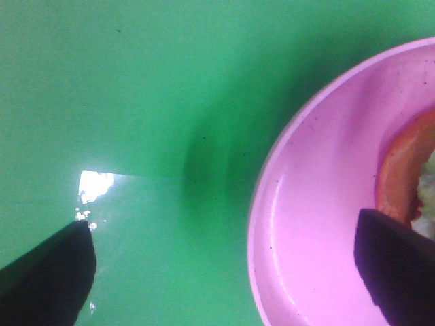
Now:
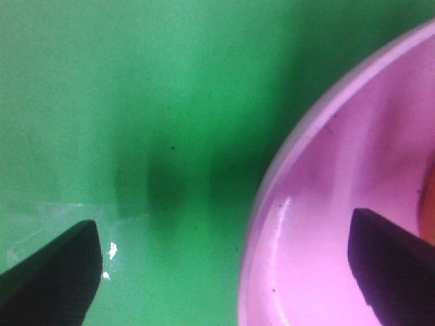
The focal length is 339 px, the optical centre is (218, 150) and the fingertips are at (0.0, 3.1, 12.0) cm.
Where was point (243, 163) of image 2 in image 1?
[252, 151]
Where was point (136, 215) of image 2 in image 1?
[174, 186]
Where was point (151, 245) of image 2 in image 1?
[182, 210]
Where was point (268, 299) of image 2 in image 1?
[266, 254]
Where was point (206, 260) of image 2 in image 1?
[221, 224]
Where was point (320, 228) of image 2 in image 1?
[306, 201]
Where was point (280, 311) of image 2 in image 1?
[275, 264]
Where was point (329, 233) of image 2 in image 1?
[310, 204]
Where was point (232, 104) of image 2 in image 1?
[248, 107]
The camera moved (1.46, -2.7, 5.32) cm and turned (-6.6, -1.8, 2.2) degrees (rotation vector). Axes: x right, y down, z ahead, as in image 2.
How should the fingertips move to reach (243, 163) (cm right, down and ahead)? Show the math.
Match in image 1: (252, 151)
Lens distortion: small
Corrected for the turn = (252, 151) rotated by (6.6, 1.8, -2.2) degrees = (262, 110)
Parallax in y = 110 - 163 = -53 px
Pixels from centre = 110 - 150 = -40 px
Depth = (focal length × move down - pixels from centre × move ahead) / parallax = (339 × (-2.7) - (-40) × 5.32) / (-53) = (-915.3 - (-212.8)) / (-53) = -702.5 / (-53) = 13.3 cm
Right of the camera = (x - centre x) × depth / focal length = (243 - 218) × 13.3 / 339 = 1.0 cm
Down from the camera = (y - centre y) × depth / focal length = (163 - 150) × 13.3 / 339 = 0.5 cm
From the fingertips = (right, down, depth) - fingertips = (1.0, 0.5, 13.3) - (0.0, 3.1, 12.0) = (1.0, -2.6, 1.3) cm
Between the fingers? no
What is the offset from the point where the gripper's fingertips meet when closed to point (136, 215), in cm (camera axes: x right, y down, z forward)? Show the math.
Match in image 1: (174, 186)
Lens distortion: small
Corrected for the turn = (174, 186) rotated by (6.6, 1.8, -2.2) degrees = (186, 148)
Parallax in y = 148 - 215 = -67 px
Pixels from centre = 148 - 150 = -2 px
Depth = (focal length × move down - pixels from centre × move ahead) / parallax = (339 × (-2.7) - (-2) × 5.32) / (-67) = (-915.3 - (-10.64)) / (-67) = -904.66 / (-67) = 13.5 cm
Right of the camera = (x - centre x) × depth / focal length = (136 - 218) × 13.5 / 339 = -3.3 cm
Down from the camera = (y - centre y) × depth / focal length = (215 - 150) × 13.5 / 339 = 2.6 cm
From the fingertips = (right, down, depth) - fingertips = (-3.3, 2.6, 13.5) - (0.0, 3.1, 12.0) = (-3.3, -0.5, 1.5) cm
Between the fingers? no
